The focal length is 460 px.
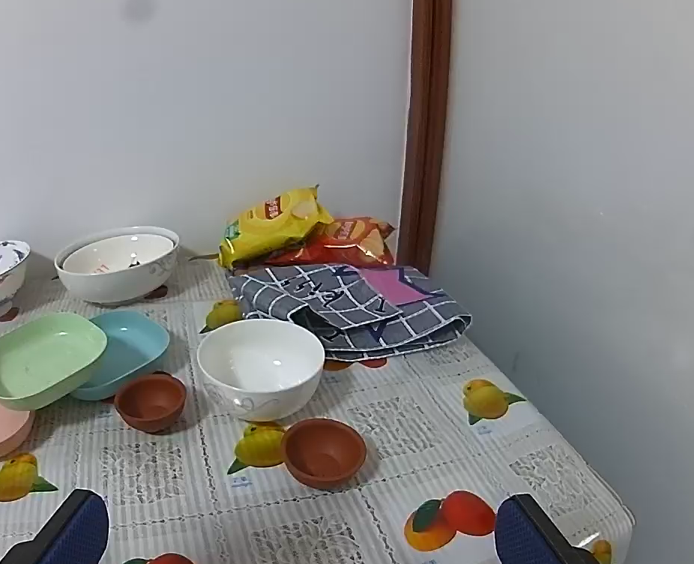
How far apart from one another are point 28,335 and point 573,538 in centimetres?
60.4

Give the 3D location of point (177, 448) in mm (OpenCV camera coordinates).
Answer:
(-155, 150, 383)

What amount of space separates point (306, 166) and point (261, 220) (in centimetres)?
16.2

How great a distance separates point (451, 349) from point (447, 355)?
1.4 cm

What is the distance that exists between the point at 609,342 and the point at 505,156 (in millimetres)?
321

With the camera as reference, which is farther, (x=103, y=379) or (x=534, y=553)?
(x=103, y=379)

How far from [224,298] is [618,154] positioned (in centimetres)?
56.2

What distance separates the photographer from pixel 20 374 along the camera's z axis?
1.309 ft

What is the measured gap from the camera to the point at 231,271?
715 mm

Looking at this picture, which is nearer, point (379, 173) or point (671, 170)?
point (671, 170)

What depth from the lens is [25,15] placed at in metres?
0.512

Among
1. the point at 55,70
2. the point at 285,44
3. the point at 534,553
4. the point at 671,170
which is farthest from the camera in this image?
the point at 285,44

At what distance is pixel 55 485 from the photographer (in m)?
0.318

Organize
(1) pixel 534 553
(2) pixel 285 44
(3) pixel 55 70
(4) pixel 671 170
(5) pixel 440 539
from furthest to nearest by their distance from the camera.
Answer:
(2) pixel 285 44 → (3) pixel 55 70 → (4) pixel 671 170 → (5) pixel 440 539 → (1) pixel 534 553

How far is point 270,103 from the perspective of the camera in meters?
0.744

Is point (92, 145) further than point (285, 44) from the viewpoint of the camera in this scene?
No

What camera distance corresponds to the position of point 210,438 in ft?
1.312

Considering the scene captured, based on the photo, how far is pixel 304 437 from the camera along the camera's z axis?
0.383 m

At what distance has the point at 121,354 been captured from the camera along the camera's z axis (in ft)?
1.621

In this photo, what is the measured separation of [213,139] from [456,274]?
487mm

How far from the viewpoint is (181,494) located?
333 millimetres

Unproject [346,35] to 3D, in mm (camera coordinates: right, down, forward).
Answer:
(9, -440, 738)

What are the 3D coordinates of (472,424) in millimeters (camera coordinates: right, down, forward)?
(132, 142, 448)
